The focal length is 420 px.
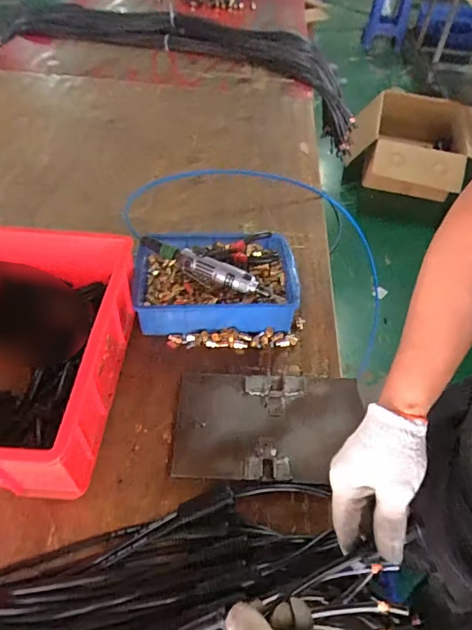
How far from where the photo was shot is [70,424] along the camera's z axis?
0.53 metres

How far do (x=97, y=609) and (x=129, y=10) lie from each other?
227.5 centimetres

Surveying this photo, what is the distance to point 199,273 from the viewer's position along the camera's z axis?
0.78 m

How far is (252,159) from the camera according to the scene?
3.993ft

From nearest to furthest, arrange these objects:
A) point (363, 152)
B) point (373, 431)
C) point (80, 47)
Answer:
point (373, 431)
point (80, 47)
point (363, 152)

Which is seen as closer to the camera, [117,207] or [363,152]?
[117,207]

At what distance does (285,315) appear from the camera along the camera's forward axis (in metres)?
0.74

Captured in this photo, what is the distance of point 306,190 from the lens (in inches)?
41.69

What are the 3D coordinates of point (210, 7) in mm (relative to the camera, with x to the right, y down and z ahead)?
(-117, -1431, 1978)

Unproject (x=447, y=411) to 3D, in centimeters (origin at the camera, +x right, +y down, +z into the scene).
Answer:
(25.5, 11.6, 51.1)

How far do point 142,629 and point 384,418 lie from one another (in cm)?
35.3

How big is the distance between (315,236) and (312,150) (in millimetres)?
370

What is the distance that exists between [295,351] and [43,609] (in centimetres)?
51.1

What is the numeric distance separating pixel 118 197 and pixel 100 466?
0.75 meters

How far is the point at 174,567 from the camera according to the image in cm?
51.4

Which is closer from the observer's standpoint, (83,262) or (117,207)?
(83,262)

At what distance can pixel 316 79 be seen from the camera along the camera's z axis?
1612 mm

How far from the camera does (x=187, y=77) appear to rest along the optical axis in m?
1.58

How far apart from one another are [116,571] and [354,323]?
1681 mm

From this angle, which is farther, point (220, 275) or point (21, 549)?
point (220, 275)

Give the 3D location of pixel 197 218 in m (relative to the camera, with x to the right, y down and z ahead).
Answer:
(-0.090, -0.229, 1.006)

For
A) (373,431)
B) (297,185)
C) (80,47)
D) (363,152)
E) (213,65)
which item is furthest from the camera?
(363,152)

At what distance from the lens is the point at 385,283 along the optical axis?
200.7cm
